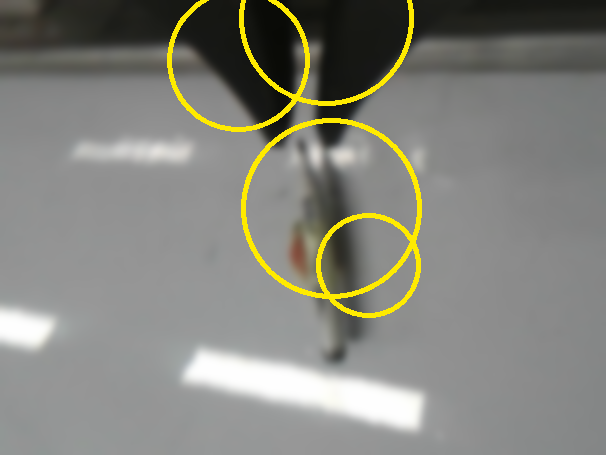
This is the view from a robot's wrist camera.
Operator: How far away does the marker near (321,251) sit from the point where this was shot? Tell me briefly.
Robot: Roughly 27cm.
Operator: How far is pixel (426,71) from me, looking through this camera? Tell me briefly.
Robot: 26cm.
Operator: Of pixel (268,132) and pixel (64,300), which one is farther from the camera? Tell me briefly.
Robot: pixel (64,300)
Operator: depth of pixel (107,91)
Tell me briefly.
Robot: 33cm or so.
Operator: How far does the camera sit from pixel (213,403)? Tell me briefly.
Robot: Approximately 34cm.
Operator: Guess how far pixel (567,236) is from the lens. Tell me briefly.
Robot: Roughly 24cm.
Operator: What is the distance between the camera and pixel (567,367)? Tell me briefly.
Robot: 25cm, roughly.
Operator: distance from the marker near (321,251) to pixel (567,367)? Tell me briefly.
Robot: approx 14cm
